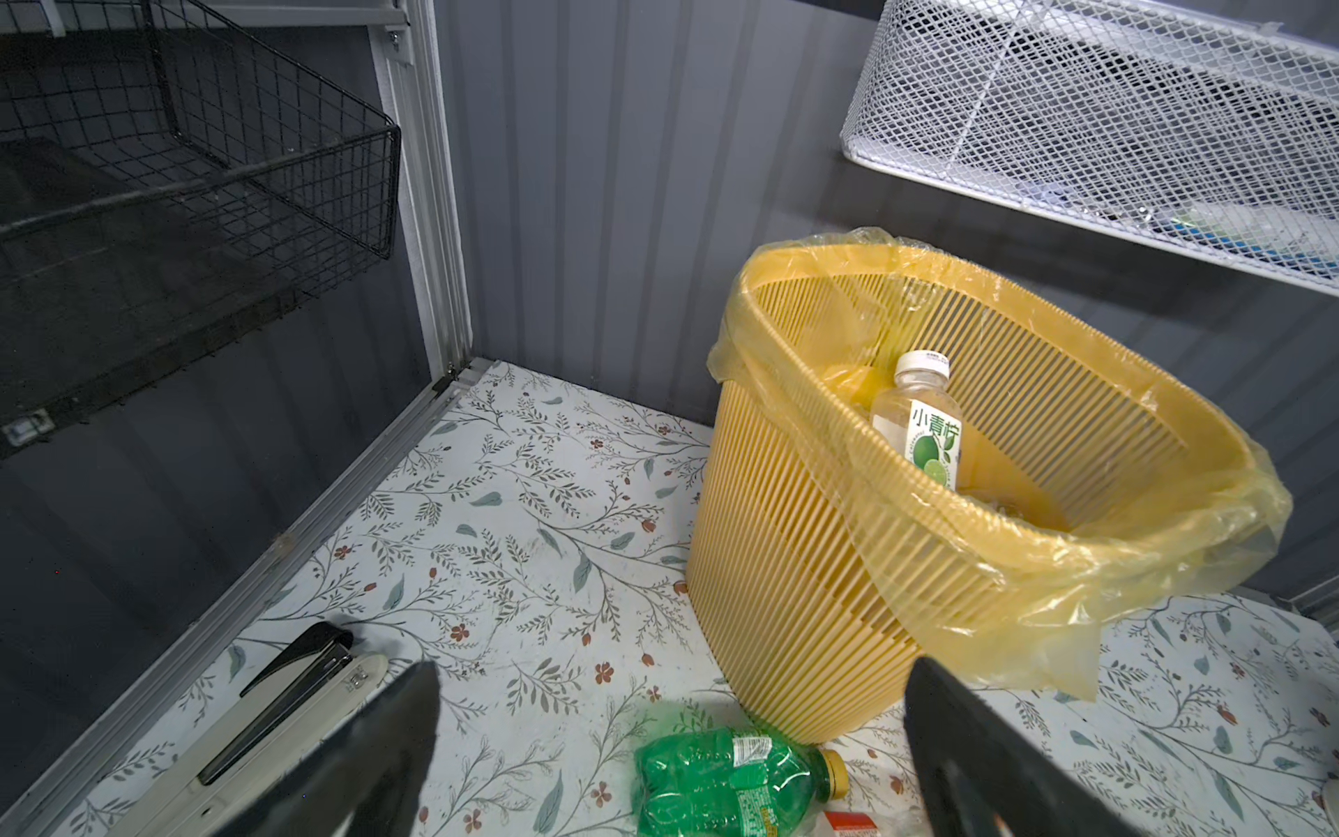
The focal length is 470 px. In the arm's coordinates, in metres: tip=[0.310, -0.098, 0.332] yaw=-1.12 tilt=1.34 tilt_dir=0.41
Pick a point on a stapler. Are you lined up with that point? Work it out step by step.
Stapler: pixel (289, 697)
Where the gripper would land if it went straight down: below the picture
Gap right in the picture ≈ -0.217 m
Gap up in the picture ≈ 0.101 m
Picture right, in the arm's axes = (cos(yaw), sin(yaw)) = (cos(-1.12), sin(-1.12)) = (0.436, -0.900)
Picture up, in the arm's axes = (-sin(yaw), cos(yaw)) = (0.900, 0.436)
Move = gap right × picture right + gap up × picture up = -0.217 × (0.436, -0.900) + 0.101 × (0.900, 0.436) = (-0.004, 0.239) m
New position = tip + move = (0.310, -0.098) + (-0.004, 0.239) = (0.306, 0.141) m
Distance to move = √((-0.004)² + 0.239²) = 0.239 m
Lined up (within 0.02 m)? 0.239 ≥ 0.02, so no
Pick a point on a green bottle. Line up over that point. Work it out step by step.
Green bottle: pixel (725, 783)
Where the gripper would land if it went straight down: below the picture
Gap right in the picture ≈ 0.093 m
Gap up in the picture ≈ 0.059 m
Picture right, in the arm's axes = (cos(yaw), sin(yaw)) = (cos(-1.12), sin(-1.12)) = (0.436, -0.900)
Picture up, in the arm's axes = (-sin(yaw), cos(yaw)) = (0.900, 0.436)
Move = gap right × picture right + gap up × picture up = 0.093 × (0.436, -0.900) + 0.059 × (0.900, 0.436) = (0.094, -0.058) m
New position = tip + move = (0.310, -0.098) + (0.094, -0.058) = (0.404, -0.156) m
Distance to move = √(0.094² + (-0.058)²) = 0.110 m
Lined up already (within 0.02 m)? 0.110 ≥ 0.02, so no
